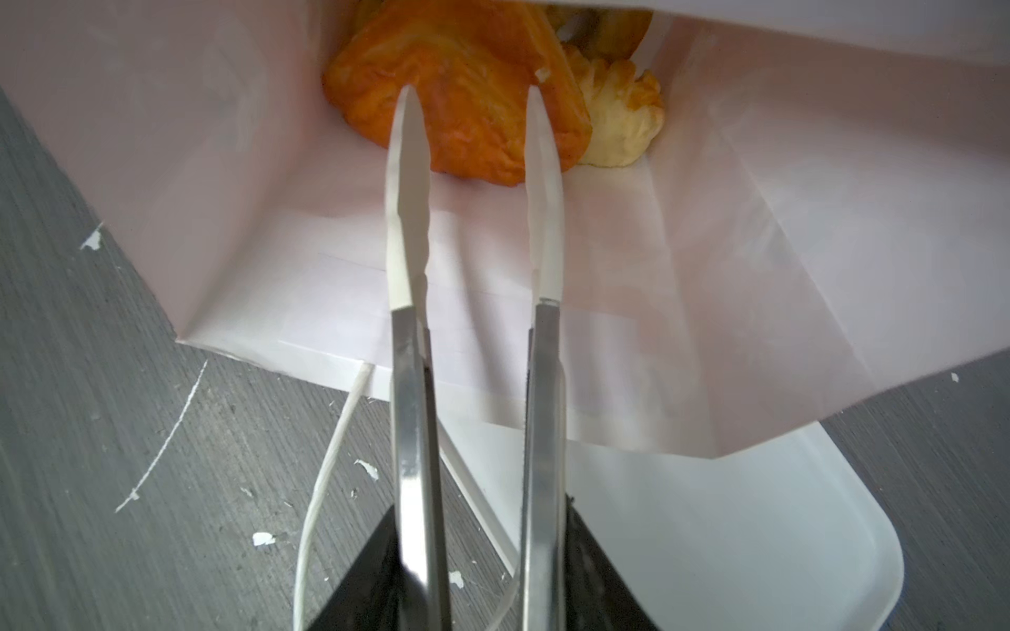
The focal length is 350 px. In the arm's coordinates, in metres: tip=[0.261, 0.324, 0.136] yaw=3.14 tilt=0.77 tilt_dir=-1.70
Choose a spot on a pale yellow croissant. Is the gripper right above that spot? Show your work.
Pale yellow croissant: at (621, 116)
Spot straight below the gripper: (453, 473)
Gap right in the image ~ 0.090 m
Gap up in the image ~ 0.186 m
Image right, in the arm's axes = (cos(yaw), sin(yaw)) = (cos(3.14), sin(3.14)) = (-1.000, 0.002)
Image up, in the arm's axes = (-sin(yaw), cos(yaw)) = (-0.002, -1.000)
Move = gap right * image right + gap up * image up = 0.090 * (-1.000, 0.002) + 0.186 * (-0.002, -1.000) = (-0.090, -0.186) m
Target = tip + move = (0.261, 0.324) + (-0.090, -0.186) = (0.171, 0.138) m
Distance to move = sqrt((-0.090)**2 + (-0.186)**2) = 0.207 m
Lined up (within 0.02 m)? 0.207 >= 0.02, so no
